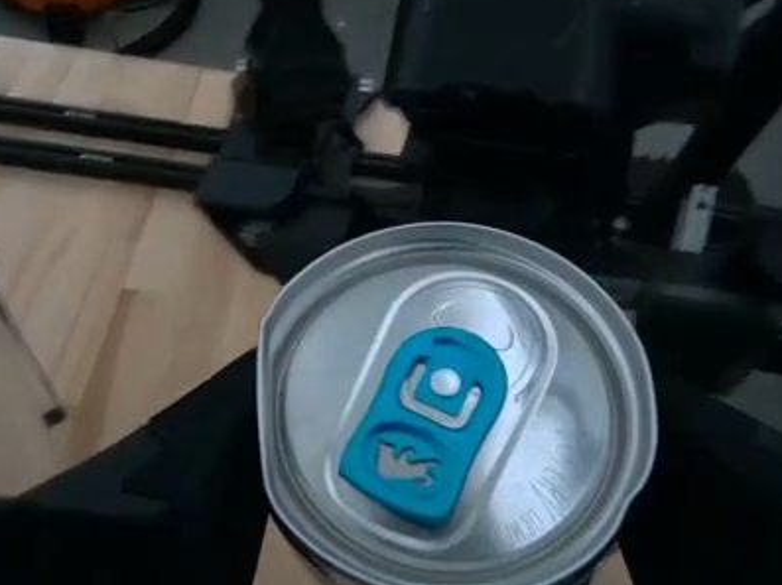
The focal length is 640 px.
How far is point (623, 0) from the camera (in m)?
0.129
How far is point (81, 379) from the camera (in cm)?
48.5
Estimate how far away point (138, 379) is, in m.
0.492
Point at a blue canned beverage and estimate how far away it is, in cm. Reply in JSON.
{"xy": [457, 418], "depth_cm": 8.0}
